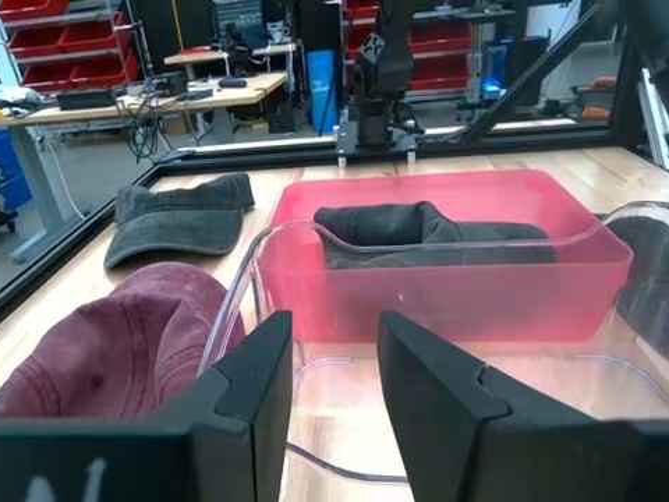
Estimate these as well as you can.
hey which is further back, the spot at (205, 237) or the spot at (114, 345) My answer is the spot at (205, 237).
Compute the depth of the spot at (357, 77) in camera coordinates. The depth is 687mm.
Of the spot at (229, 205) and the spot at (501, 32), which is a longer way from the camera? The spot at (501, 32), by depth.
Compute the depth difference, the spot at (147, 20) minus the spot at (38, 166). 1224mm, approximately.
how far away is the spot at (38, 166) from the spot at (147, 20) Just about 1851mm.
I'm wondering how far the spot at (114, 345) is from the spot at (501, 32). Around 3985mm.
